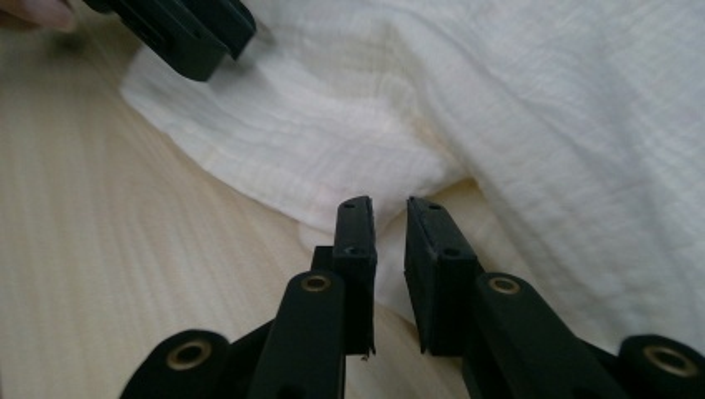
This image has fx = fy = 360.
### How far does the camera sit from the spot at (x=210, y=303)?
0.138 m.

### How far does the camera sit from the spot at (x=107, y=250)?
0.156 m.

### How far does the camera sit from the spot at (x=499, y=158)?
0.125 m.

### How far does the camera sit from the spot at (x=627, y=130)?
0.130 m.

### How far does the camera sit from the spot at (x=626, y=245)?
0.095 m.

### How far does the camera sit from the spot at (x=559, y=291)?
0.096 m.

